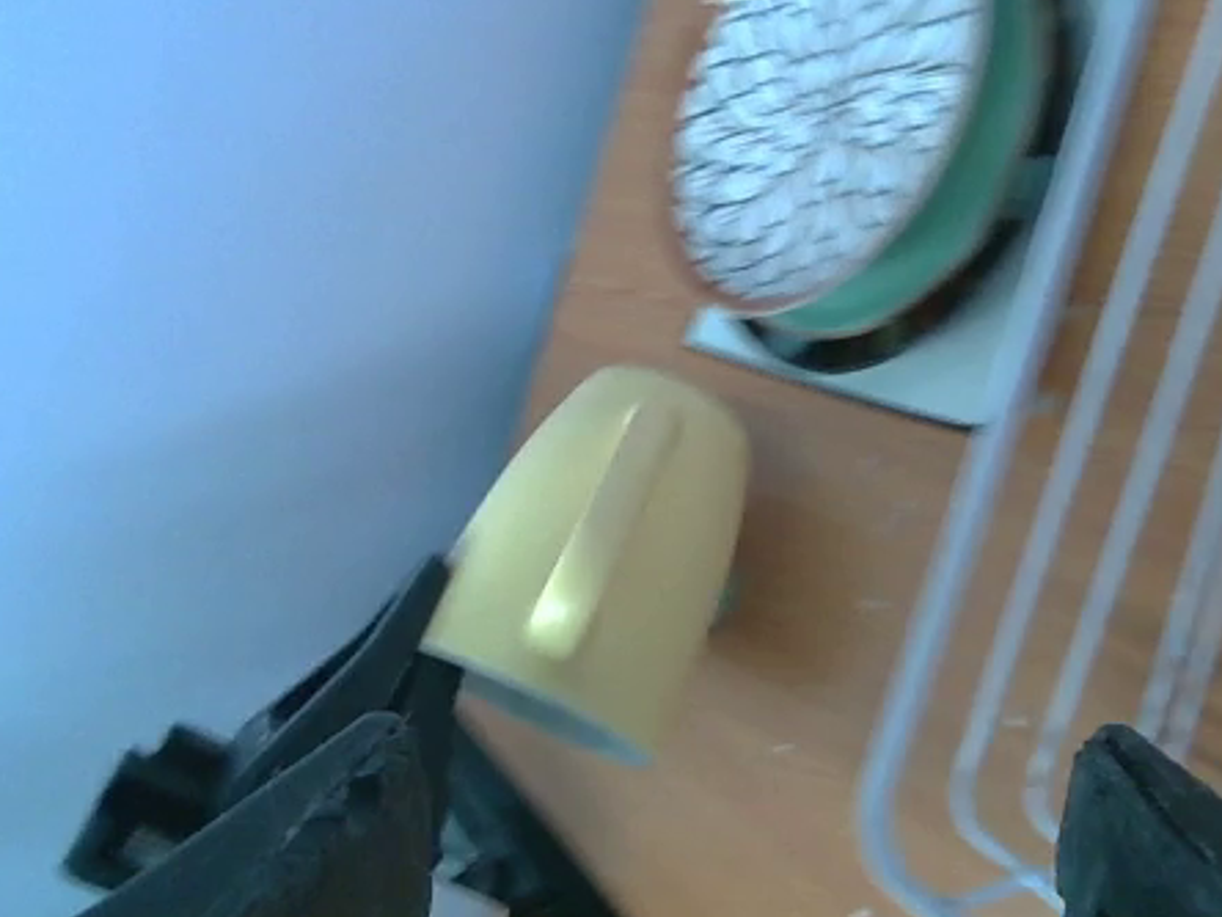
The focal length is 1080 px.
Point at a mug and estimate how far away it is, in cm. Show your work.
Location: (606, 557)
Edge pixels: (486, 496), (716, 602)
Span in pixels = √((716 - 486)² + (602 - 496)²) = 253 px
True span ≈ 7.4 cm
Distance = focal length × true span / span in pixels = 1080 × 7.4 / 253 = 31.6 cm
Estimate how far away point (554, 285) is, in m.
0.841
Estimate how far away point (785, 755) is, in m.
0.500
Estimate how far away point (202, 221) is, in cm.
69.2
